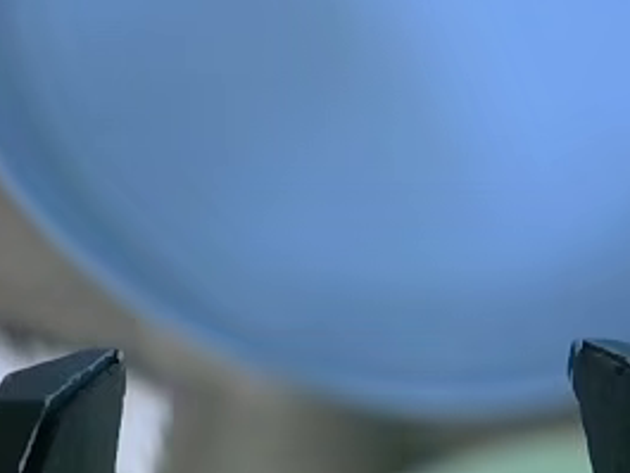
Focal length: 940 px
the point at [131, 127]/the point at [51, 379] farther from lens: point at [131, 127]
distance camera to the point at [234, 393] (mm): 171
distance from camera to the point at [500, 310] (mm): 190
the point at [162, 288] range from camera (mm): 173
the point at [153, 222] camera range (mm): 179
